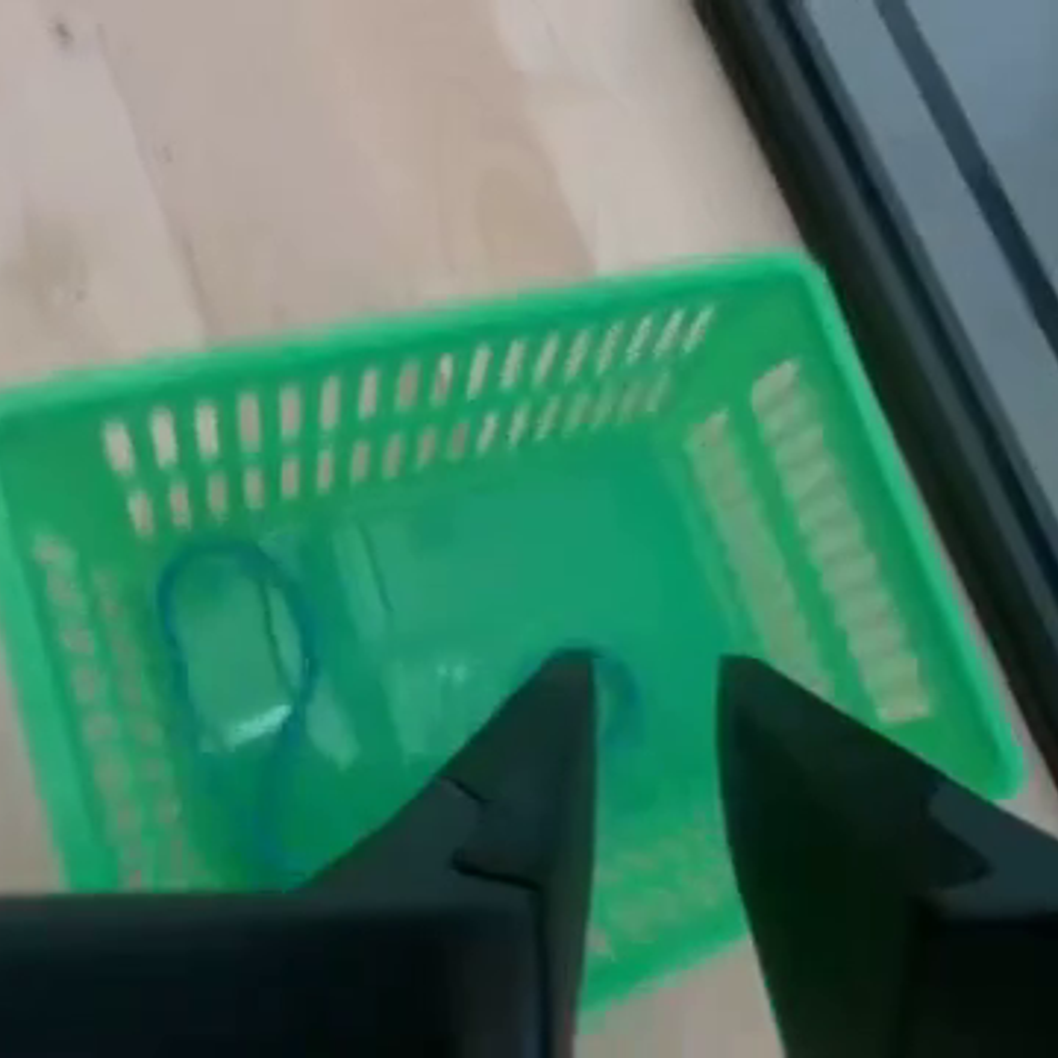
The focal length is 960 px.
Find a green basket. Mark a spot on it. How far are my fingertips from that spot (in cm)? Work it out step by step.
Where the fingertips would meet: at (662, 696), depth ≈ 10.9 cm
Green basket: at (542, 471), depth ≈ 21.7 cm
Forward = object depth - fingertip depth = 21.7 - 10.9 = 10.8 cm
Right of the fingertips ≈ -1.7 cm
Down from the fingertips ≈ -3.2 cm
Straight-line distance = √(forward² + right² + down²) = √(10.8² + (-1.7)² + (-3.2)²) = 11.4 cm
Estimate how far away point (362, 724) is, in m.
0.192
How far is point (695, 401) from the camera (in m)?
0.215
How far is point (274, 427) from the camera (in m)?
0.167
